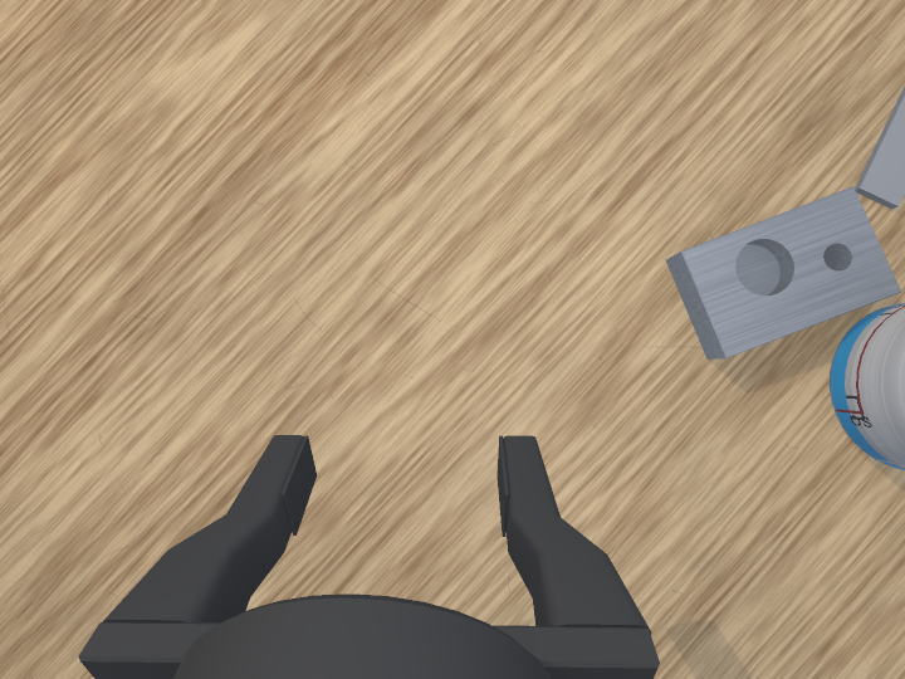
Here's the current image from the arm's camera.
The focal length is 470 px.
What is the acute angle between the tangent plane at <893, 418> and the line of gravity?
roughly 0°

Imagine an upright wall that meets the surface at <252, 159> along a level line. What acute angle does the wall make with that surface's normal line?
roughly 0°

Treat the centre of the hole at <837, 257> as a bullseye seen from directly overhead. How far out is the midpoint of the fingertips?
roughly 17 centimetres

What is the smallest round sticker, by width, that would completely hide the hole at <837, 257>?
roughly 1 centimetre

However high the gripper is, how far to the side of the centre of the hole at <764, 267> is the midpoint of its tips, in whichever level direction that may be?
roughly 14 centimetres

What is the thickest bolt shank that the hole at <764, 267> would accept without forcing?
roughly 2 centimetres

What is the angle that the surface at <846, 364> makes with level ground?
roughly 90°

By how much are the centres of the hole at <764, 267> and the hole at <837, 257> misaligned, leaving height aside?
roughly 3 centimetres

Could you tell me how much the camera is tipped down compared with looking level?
roughly 86°

